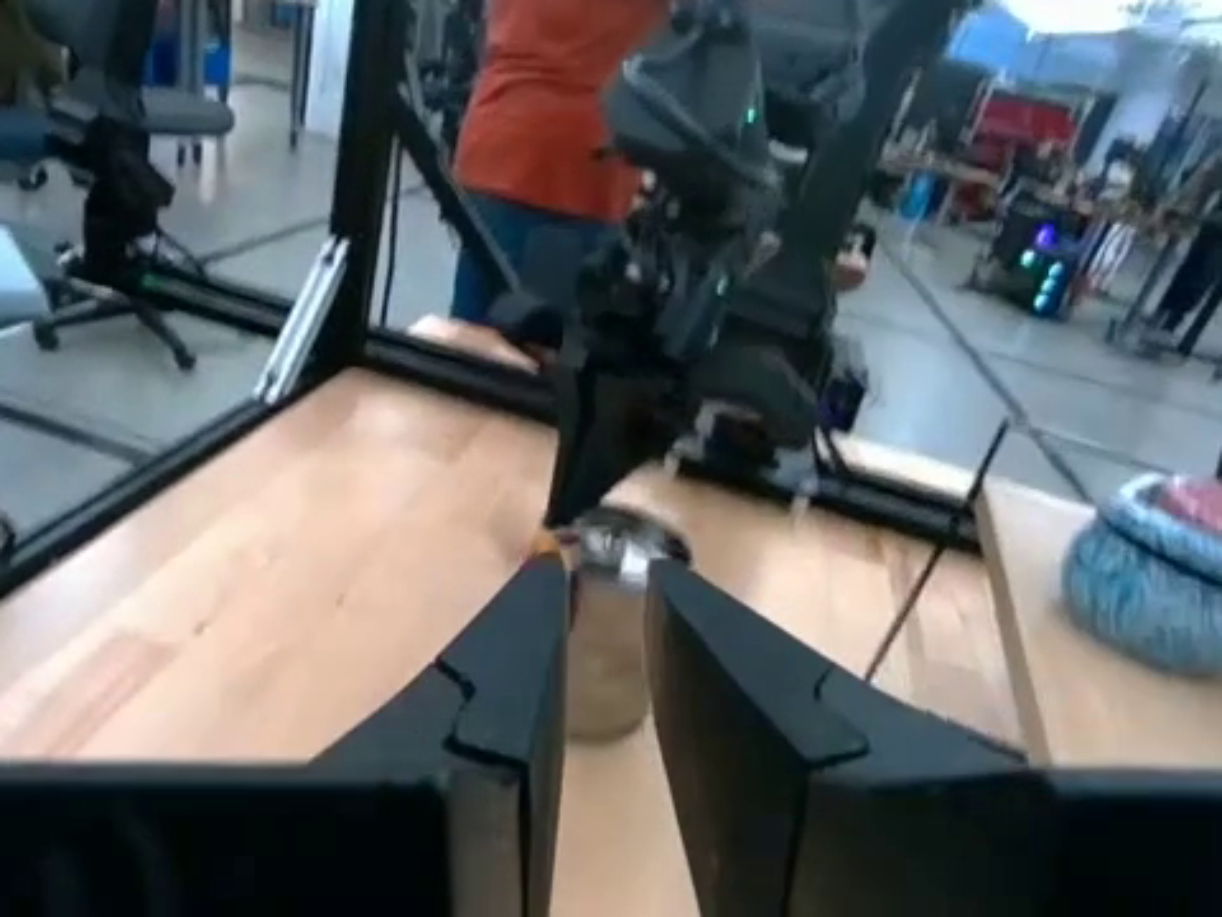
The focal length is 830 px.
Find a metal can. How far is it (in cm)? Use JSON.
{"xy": [617, 538], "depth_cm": 39.6}
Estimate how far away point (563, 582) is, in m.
0.10
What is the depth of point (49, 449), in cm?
198.0
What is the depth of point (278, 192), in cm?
408.0
